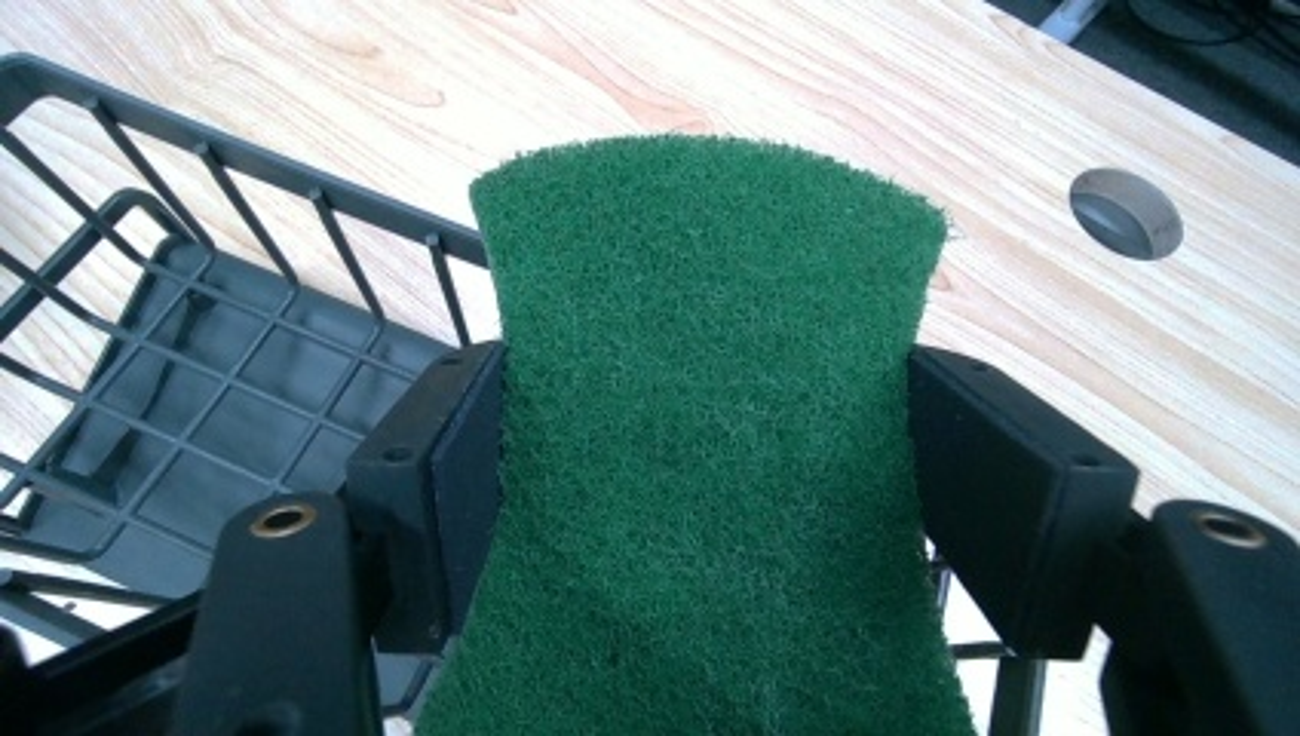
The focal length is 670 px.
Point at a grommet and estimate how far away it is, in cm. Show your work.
Position in the image: (1123, 213)
Edges: (1074, 179), (1176, 247)
Span in pixels = √((1176 − 1074)² + (247 − 179)²) = 123 px
Physical span ≈ 5.1 cm
Depth = focal length × physical span ÷ span in pixels = 670 × 5.1 ÷ 123 = 27.8 cm
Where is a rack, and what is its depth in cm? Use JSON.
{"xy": [200, 381], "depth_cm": 18.7}
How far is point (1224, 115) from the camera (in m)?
1.371
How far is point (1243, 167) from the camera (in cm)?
31.5
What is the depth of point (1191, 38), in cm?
146.7
